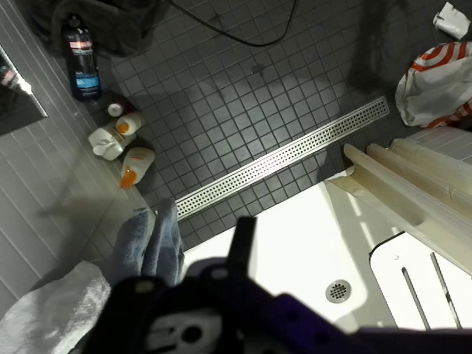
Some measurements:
| depth to the dark bottle seen at 82,69 | 109.8 cm |
| length (the dark bottle seen at 82,69) | 23.3 cm |
